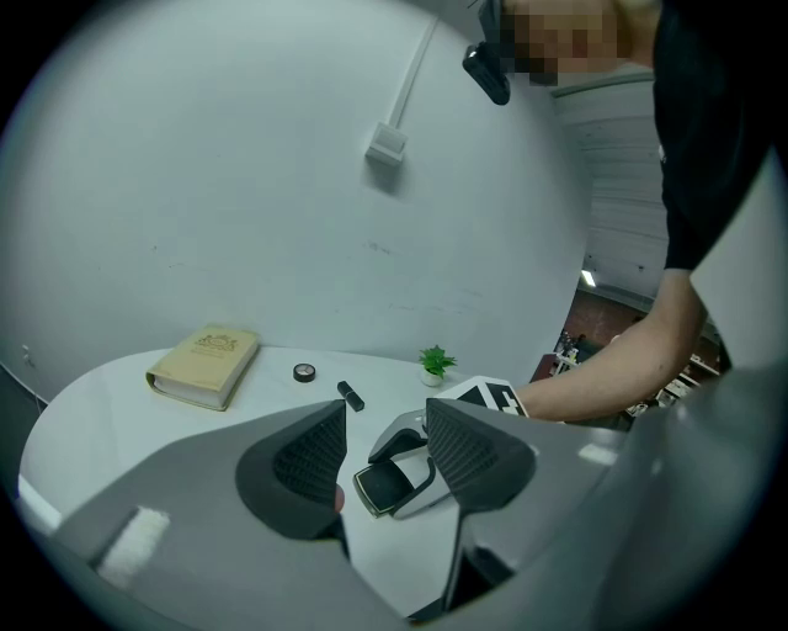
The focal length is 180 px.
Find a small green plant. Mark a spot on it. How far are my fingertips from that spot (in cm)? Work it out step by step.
Where the fingertips would meet: at (402, 398), depth ≈ 11.0 cm
Small green plant: at (434, 358), depth ≈ 48.2 cm
Ahead = object depth - fingertip depth = 48.2 - 11.0 = 37.2 cm
Right of the fingertips ≈ 11.1 cm
Down from the fingertips ≈ 6.8 cm
Straight-line distance = √(ahead² + right² + down²) = √(37.2² + 11.1² + 6.8²) = 39.4 cm
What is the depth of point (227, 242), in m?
0.329
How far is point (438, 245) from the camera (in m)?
0.554
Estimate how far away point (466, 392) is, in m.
0.160
